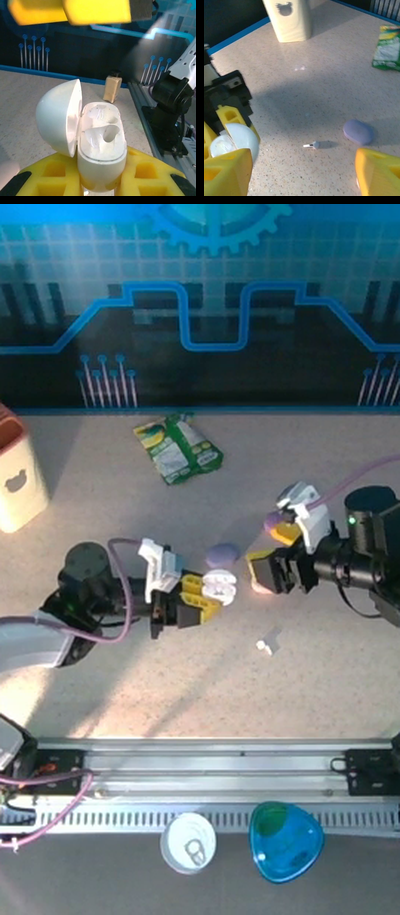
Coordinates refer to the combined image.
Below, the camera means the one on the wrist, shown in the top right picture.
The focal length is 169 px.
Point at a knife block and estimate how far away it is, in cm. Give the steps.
Position in the image: (287, 13)
Endpoints: (269, 16), (310, 12)
Size in pixels = sqrt((310 - 269)^2 + (16 - 12)^2) = 41 px
Physical size ≈ 12.9 cm
Distance from the camera = focal length * physical size / size in pixels = 169 * 12.9 / 41 = 53.2 cm
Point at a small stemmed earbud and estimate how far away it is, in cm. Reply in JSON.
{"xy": [313, 145], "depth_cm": 34.2}
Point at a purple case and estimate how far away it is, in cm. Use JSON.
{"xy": [358, 131], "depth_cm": 32.7}
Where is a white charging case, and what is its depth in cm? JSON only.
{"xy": [232, 144], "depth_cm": 14.8}
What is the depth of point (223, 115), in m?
0.171
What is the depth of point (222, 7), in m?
0.628
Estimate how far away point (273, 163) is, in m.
0.347
